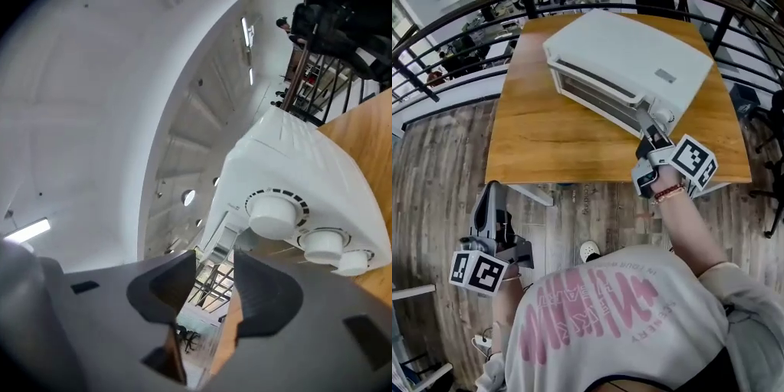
Let me know the depth of the spot at pixel (275,224).
0.3ft
Which is the more distant of the spot at pixel (203,177) and the spot at pixel (229,88)?
the spot at pixel (203,177)
Is the gap between the camera and the spot at pixel (232,126) smaller than 28ft? (Y/N)
Y
So how far away from us is the spot at pixel (213,124) in this picture?
14.2ft
Which is further into the scene, the spot at pixel (110,181) or the spot at pixel (242,108)?
the spot at pixel (242,108)
Estimate the real-world distance between the spot at pixel (275,224) and the spot at pixel (213,124).
17.2ft
How far are the spot at pixel (232,126) and the spot at pixel (110,181) from each other?
17.3ft
Not the pixel distance, the real one: how far is the spot at pixel (203,177) from the spot at pixel (229,88)?
13.8ft
